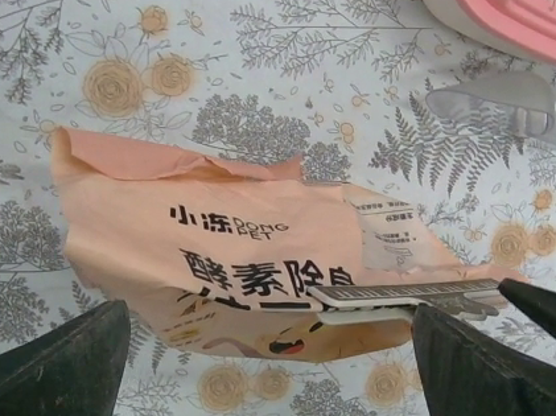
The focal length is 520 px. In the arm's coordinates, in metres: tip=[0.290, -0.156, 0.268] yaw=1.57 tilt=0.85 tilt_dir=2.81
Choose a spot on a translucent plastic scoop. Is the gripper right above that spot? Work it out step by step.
Translucent plastic scoop: pixel (514, 101)
Spot straight below the gripper: (218, 285)
Error right in the picture: about 0.254 m
Error up in the picture: about 0.112 m
Picture right, in the arm's axes = (cos(yaw), sin(yaw)) = (cos(1.57), sin(1.57)) = (0.001, 1.000)
Picture up, in the arm's axes = (-sin(yaw), cos(yaw)) = (-1.000, 0.001)
Move = error right * picture right + error up * picture up = 0.254 * (0.001, 1.000) + 0.112 * (-1.000, 0.001) = (-0.112, 0.254) m
Target = tip + move = (0.290, -0.156) + (-0.112, 0.254) = (0.178, 0.098) m
Distance to move = sqrt((-0.112)^2 + 0.254^2) = 0.278 m
Lined up (within 0.02 m)? 0.278 >= 0.02, so no
